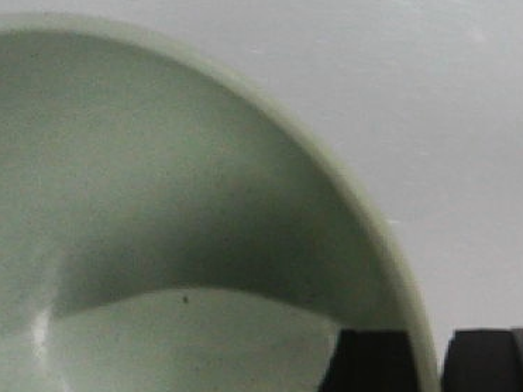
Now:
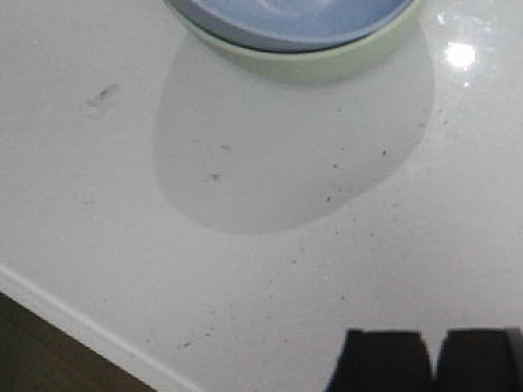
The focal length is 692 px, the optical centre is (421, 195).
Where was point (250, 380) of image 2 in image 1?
out of view
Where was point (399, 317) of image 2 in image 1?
out of view
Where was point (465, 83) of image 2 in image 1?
out of view
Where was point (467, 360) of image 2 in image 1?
on the gripper
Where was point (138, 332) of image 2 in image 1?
out of view
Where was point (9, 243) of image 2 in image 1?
out of view
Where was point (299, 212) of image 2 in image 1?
out of view
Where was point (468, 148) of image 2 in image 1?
out of view
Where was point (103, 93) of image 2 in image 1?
out of view
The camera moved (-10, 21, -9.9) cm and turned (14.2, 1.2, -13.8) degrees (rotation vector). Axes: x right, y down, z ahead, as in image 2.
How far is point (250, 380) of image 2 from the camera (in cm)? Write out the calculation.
Match in image 1: out of view, so can't triangulate
Depth by eye ~ 30.3 cm
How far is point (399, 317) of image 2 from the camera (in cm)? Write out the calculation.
Match in image 1: out of view, so can't triangulate
Depth by eye ~ 31.3 cm
